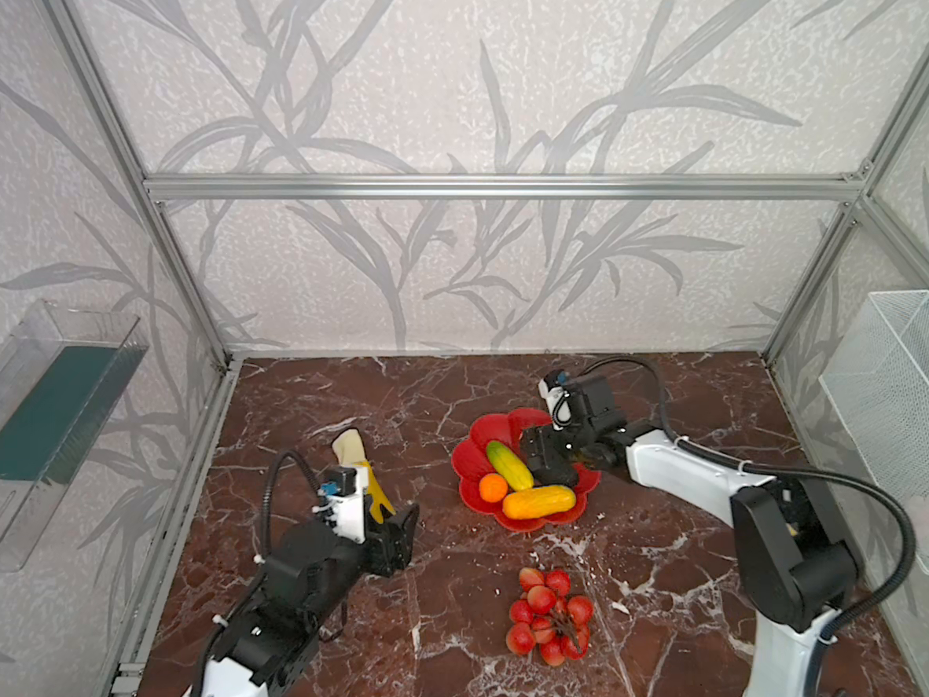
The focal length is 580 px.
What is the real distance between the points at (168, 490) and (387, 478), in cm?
41.2
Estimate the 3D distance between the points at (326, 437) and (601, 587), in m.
0.561
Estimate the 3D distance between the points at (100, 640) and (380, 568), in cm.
52.1
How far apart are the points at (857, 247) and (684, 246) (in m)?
0.290
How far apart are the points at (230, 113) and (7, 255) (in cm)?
37.6
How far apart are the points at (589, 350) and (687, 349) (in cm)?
21.2
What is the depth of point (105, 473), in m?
0.905
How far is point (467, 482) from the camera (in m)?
0.988
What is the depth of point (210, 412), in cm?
119.0
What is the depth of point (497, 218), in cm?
103.8
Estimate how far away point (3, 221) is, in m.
0.706
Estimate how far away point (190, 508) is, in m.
1.022
